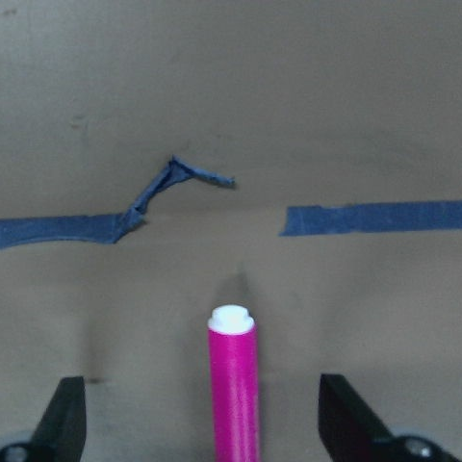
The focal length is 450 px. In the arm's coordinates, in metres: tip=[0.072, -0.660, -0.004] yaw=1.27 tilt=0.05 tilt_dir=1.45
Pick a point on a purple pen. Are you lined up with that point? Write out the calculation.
Purple pen: at (233, 342)
Where the gripper would land: (201, 395)
Error right in the picture ≈ 0.009 m
Error up in the picture ≈ 0.024 m
Picture right, in the arm's axes = (cos(yaw), sin(yaw)) = (cos(1.27), sin(1.27)) = (0.296, 0.955)
Picture up, in the arm's axes = (-sin(yaw), cos(yaw)) = (-0.955, 0.296)
Move = error right × picture right + error up × picture up = 0.009 × (0.296, 0.955) + 0.024 × (-0.955, 0.296) = (-0.020, 0.016) m
Target = tip + move = (0.072, -0.660) + (-0.020, 0.016) = (0.052, -0.644) m
Distance to move = √((-0.020)² + 0.016²) = 0.026 m
Lined up (within 0.02 m)? 0.026 ≥ 0.02, so no
